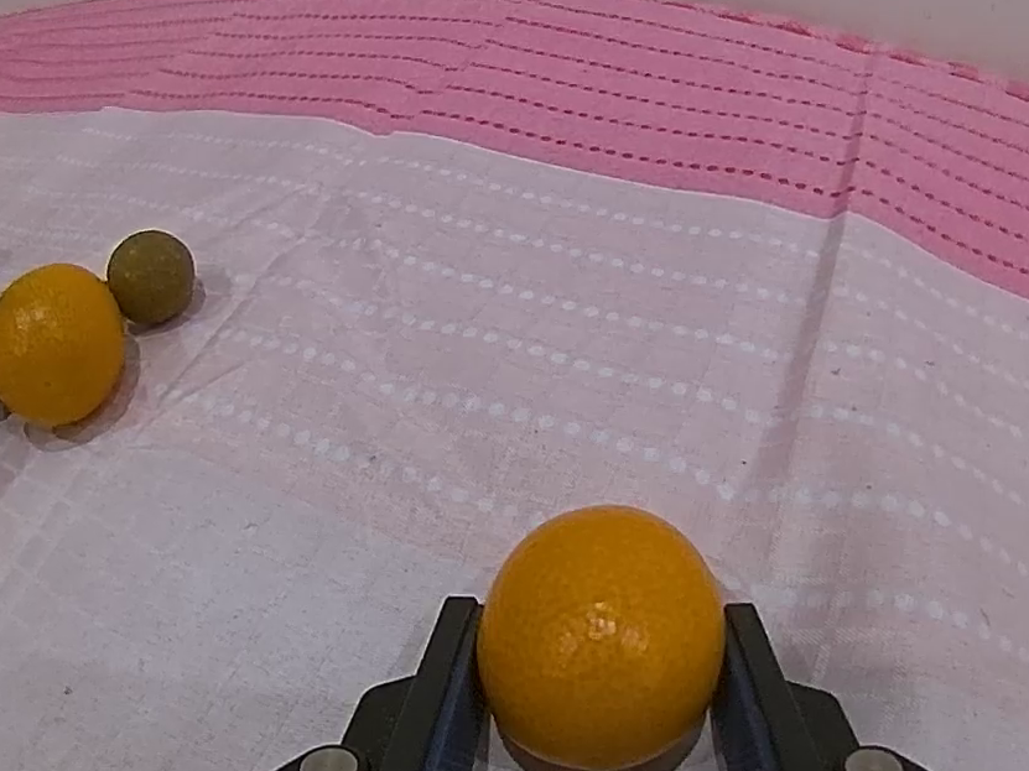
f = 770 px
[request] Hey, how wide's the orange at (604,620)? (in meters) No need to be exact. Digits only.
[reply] 0.03
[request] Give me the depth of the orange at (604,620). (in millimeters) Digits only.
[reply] 97
